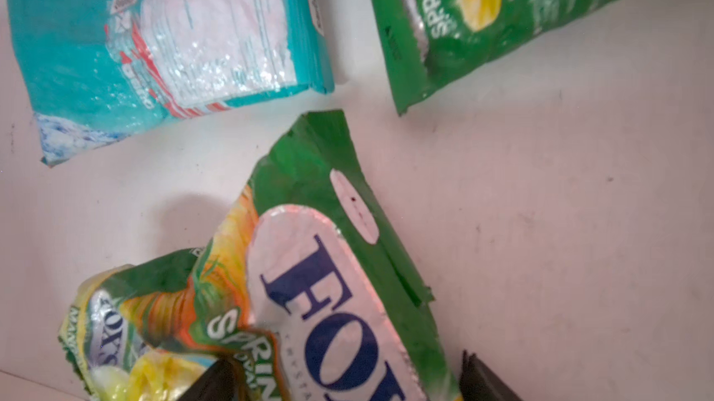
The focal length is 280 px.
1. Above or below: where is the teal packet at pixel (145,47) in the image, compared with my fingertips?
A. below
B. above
B
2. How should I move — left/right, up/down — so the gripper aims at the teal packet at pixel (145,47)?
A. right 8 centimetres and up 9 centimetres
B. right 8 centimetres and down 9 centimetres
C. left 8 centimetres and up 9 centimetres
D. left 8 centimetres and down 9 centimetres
C
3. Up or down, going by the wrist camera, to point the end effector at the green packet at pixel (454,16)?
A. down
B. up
B
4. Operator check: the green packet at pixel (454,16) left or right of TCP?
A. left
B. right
B
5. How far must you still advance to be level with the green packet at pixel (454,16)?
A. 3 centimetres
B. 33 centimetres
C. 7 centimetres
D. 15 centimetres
A
